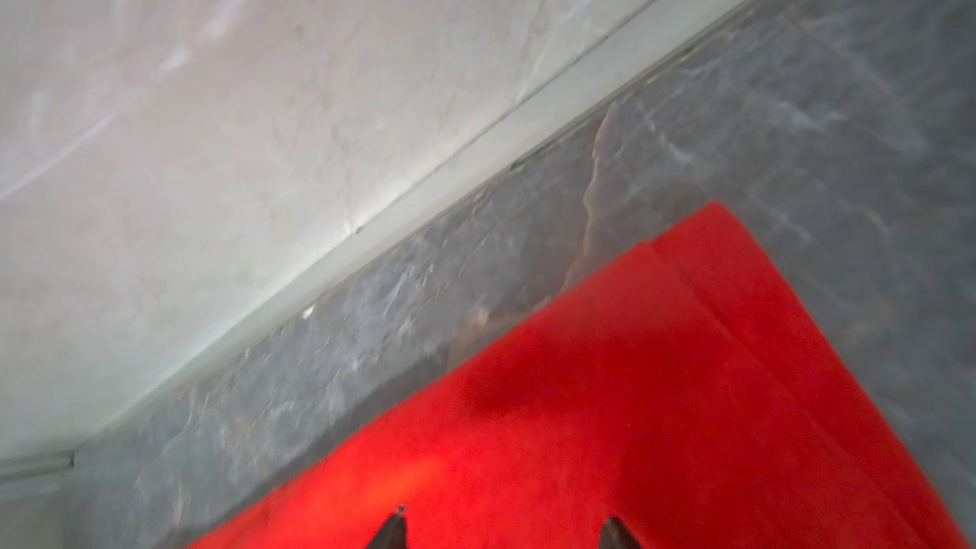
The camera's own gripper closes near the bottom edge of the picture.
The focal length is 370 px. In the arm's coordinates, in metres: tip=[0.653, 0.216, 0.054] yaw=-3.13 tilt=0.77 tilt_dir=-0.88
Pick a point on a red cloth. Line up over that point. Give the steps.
Red cloth: at (666, 405)
Spot straight below the gripper: (544, 499)
Gap right in the image ≈ 0.037 m
Gap up in the image ≈ 0.030 m
Image right, in the arm's axes = (cos(yaw), sin(yaw)) = (cos(-3.13), sin(-3.13)) = (-1.000, -0.012)
Image up, in the arm's axes = (-sin(yaw), cos(yaw)) = (0.012, -1.000)
Move = gap right × image right + gap up × image up = 0.037 × (-1.000, -0.012) + 0.030 × (0.012, -1.000) = (-0.037, -0.030) m
New position = tip + move = (0.653, 0.216) + (-0.037, -0.030) = (0.616, 0.186) m
Length of the move = √((-0.037)² + (-0.030)²) = 0.048 m
Lined up before the move (within 0.02 m)? 0.048 ≥ 0.02, so no
